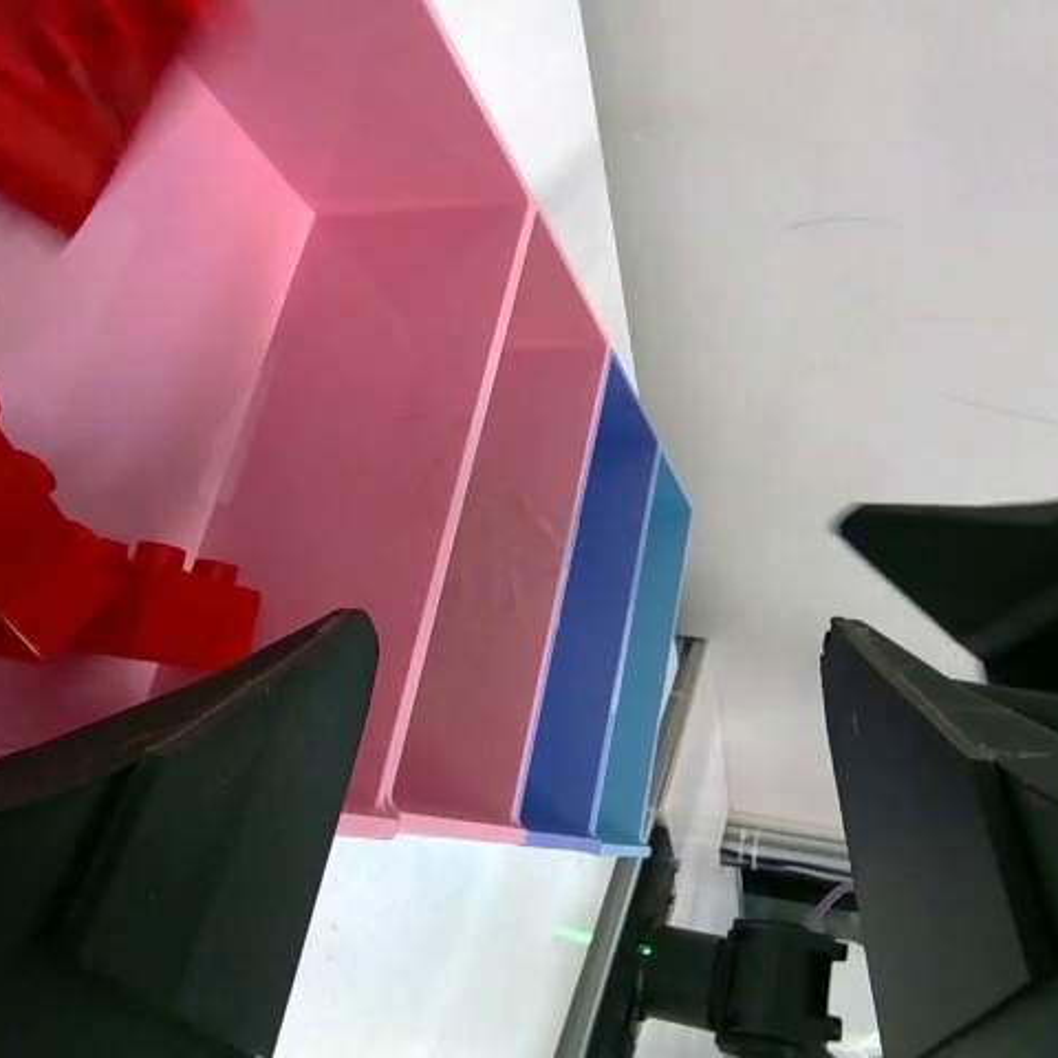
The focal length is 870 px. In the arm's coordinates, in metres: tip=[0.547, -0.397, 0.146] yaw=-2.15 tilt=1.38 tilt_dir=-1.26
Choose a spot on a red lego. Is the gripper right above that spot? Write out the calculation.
Red lego: at (36, 89)
Spot straight below the gripper: (197, 614)
Gap right in the image ≈ -0.022 m
Gap up in the image ≈ 0.098 m
Image right, in the arm's axes = (cos(yaw), sin(yaw)) = (cos(-2.15), sin(-2.15)) = (-0.547, -0.837)
Image up, in the arm's axes = (-sin(yaw), cos(yaw)) = (0.837, -0.547)
Move = gap right × image right + gap up × image up = -0.022 × (-0.547, -0.837) + 0.098 × (0.837, -0.547) = (0.094, -0.035) m
Goal = tip + move = (0.547, -0.397) + (0.094, -0.035) = (0.641, -0.432) m
Distance to move = √(0.094² + (-0.035)²) = 0.100 m
Lined up (within 0.02 m)? 0.100 ≥ 0.02, so no
